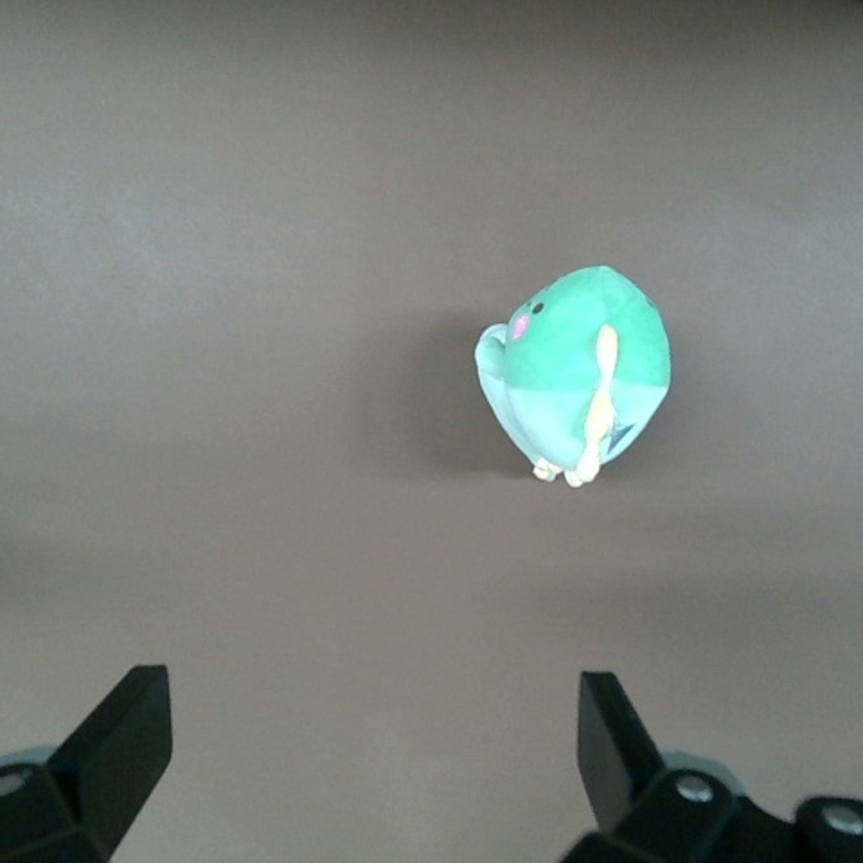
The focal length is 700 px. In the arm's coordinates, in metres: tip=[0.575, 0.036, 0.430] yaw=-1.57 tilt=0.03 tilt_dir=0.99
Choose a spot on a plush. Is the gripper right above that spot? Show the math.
Plush: at (576, 369)
Where the gripper would land: (421, 453)
Gap right in the picture ≈ 0.094 m
Gap up in the picture ≈ 0.072 m
Picture right, in the arm's axes = (cos(yaw), sin(yaw)) = (cos(-1.57), sin(-1.57)) = (0.001, -1.000)
Picture up, in the arm's axes = (-sin(yaw), cos(yaw)) = (1.000, 0.001)
Move = gap right · picture right + gap up · picture up = 0.094 · (0.001, -1.000) + 0.072 · (1.000, 0.001) = (0.072, -0.094) m
Goal = tip + move = (0.575, 0.036) + (0.072, -0.094) = (0.647, -0.058) m
Length of the move = √(0.072² + (-0.094)²) = 0.118 m
Lined up (within 0.02 m)? 0.118 ≥ 0.02, so no
